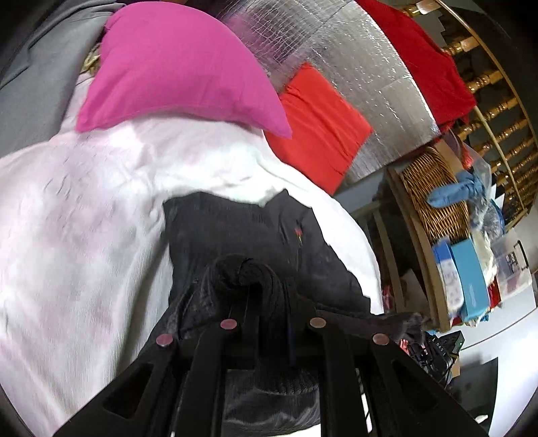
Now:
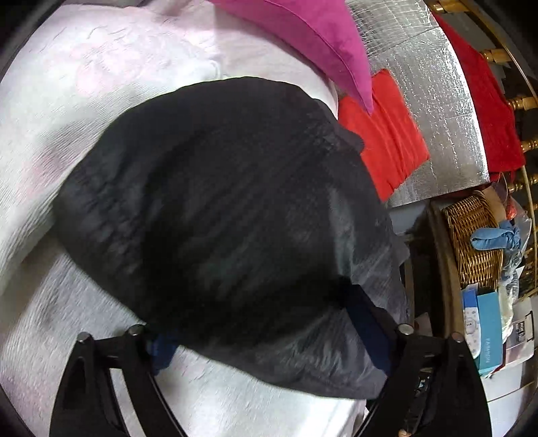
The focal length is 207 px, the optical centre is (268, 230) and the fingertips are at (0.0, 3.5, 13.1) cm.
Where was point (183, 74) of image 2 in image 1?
[129, 212]
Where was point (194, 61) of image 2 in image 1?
[130, 183]
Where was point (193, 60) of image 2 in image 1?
[129, 183]
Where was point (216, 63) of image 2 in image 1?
[145, 174]
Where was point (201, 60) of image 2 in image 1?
[135, 177]
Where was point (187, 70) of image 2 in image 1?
[131, 205]
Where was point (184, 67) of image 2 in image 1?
[128, 202]
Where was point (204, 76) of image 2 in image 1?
[143, 205]
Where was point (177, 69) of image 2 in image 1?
[122, 208]
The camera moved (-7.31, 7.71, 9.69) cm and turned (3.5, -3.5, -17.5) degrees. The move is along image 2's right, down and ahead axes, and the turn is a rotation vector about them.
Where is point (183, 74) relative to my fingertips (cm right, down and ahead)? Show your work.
Match in image 1: (129, 212)
Lens distortion: too large to triangulate
Depth: about 13.1 cm
Right of the camera: about -7.4 cm
Down from the camera: about -13.7 cm
From the fingertips = (right, down, depth) - fingertips = (-7.4, -13.7, 13.1) - (0.0, 3.5, 13.1) = (-7.4, -17.2, 0.0) cm
Between the fingers? no
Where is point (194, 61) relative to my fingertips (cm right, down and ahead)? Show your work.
Match in image 1: (130, 183)
Lens distortion: too large to triangulate
Depth: about 14.9 cm
Right of the camera: about -7.6 cm
Down from the camera: about -17.5 cm
From the fingertips = (right, down, depth) - fingertips = (-7.6, -17.5, 14.9) - (0.0, 3.5, 13.1) = (-7.6, -21.0, 1.8) cm
Between the fingers? no
